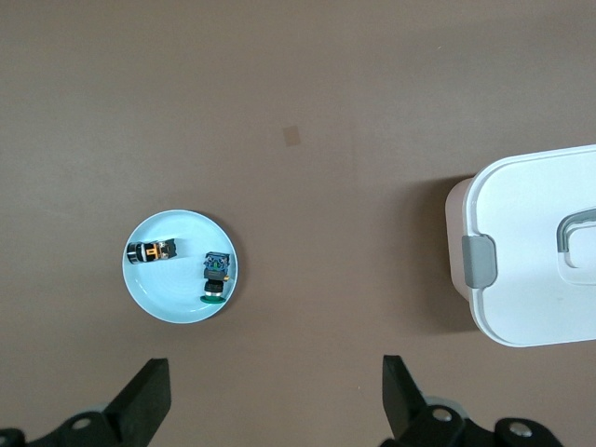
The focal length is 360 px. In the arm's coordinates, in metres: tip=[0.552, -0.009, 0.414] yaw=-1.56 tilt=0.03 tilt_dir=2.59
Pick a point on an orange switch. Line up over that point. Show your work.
Orange switch: pixel (151, 250)
Spot straight below the gripper: (299, 236)
Offset right in the image: about -0.226 m
Offset up in the image: about -0.011 m
Image right, in the arm's axes = (cos(yaw), sin(yaw)) = (cos(-1.56), sin(-1.56)) = (0.011, -1.000)
Image up, in the arm's axes = (-sin(yaw), cos(yaw)) = (1.000, 0.011)
Move = offset right * image right + offset up * image up = -0.226 * (0.011, -1.000) + (-0.011) * (1.000, 0.011) = (-0.013, 0.226) m
Goal = tip + move = (0.552, -0.009) + (-0.013, 0.226) = (0.539, 0.217) m
Length of the move = sqrt((-0.013)^2 + 0.226^2) = 0.226 m
Lined up before the move (within 0.02 m)? 0.226 >= 0.02, so no
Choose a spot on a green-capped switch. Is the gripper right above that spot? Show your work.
Green-capped switch: pixel (216, 274)
Spot straight below the gripper: (299, 236)
Offset right in the image: about -0.130 m
Offset up in the image: about -0.053 m
Image right, in the arm's axes = (cos(yaw), sin(yaw)) = (cos(-1.56), sin(-1.56)) = (0.011, -1.000)
Image up, in the arm's axes = (-sin(yaw), cos(yaw)) = (1.000, 0.011)
Move = offset right * image right + offset up * image up = -0.130 * (0.011, -1.000) + (-0.053) * (1.000, 0.011) = (-0.054, 0.129) m
Goal = tip + move = (0.552, -0.009) + (-0.054, 0.129) = (0.498, 0.120) m
Length of the move = sqrt((-0.054)^2 + 0.129^2) = 0.140 m
Lined up (within 0.02 m)? 0.140 >= 0.02, so no
